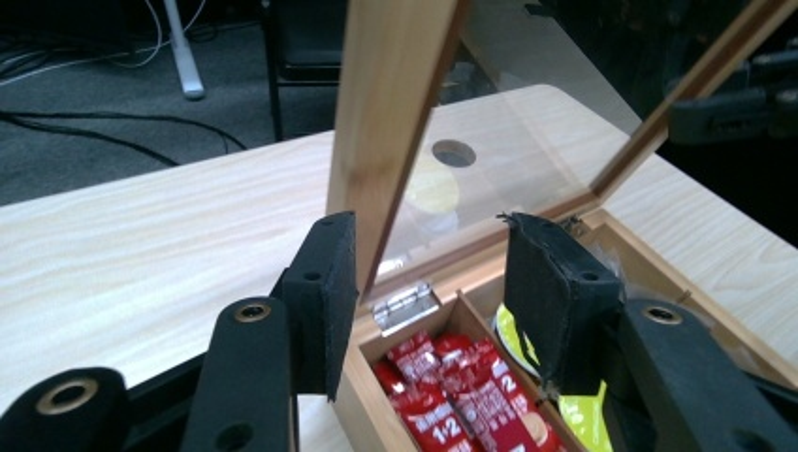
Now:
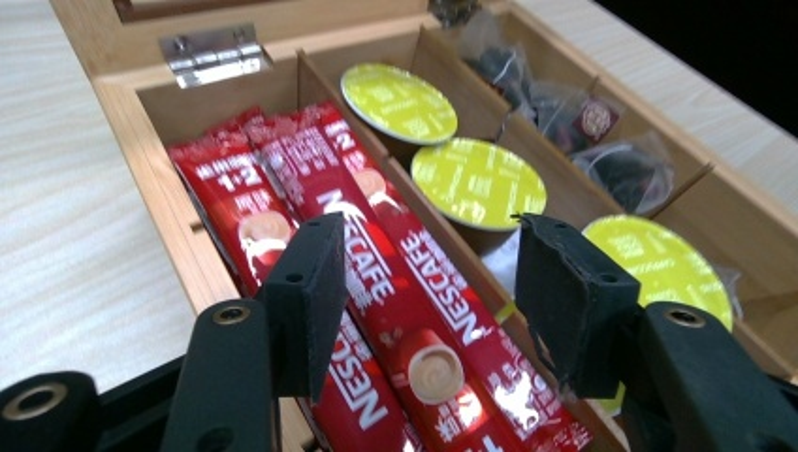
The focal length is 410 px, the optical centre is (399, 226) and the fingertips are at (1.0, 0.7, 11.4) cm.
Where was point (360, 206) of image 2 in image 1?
[531, 448]
